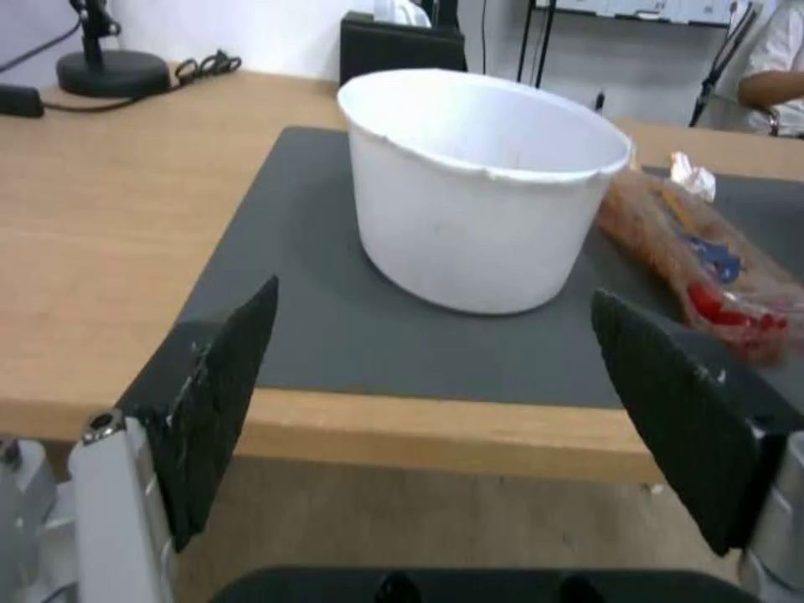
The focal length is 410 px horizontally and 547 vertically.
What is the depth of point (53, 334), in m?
0.256
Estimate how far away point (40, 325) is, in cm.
26.1
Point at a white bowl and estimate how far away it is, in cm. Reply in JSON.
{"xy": [484, 172], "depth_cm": 24.0}
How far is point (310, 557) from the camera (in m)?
1.002
